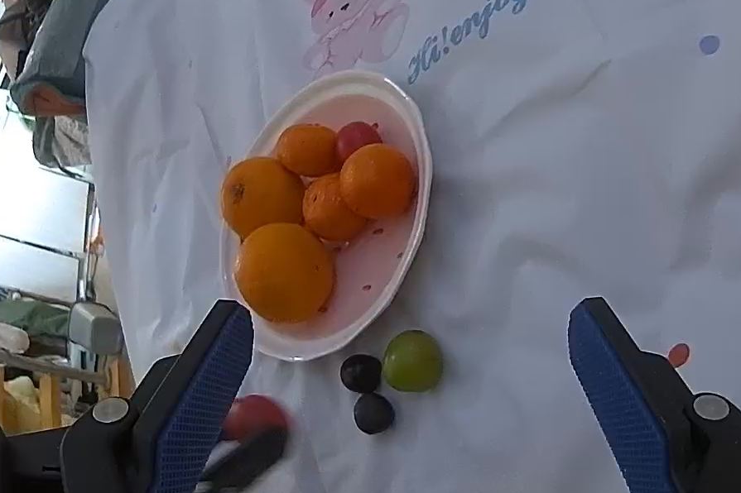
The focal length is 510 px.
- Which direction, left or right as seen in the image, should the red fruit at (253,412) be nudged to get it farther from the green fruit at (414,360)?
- left
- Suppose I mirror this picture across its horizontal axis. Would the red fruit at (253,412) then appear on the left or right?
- left
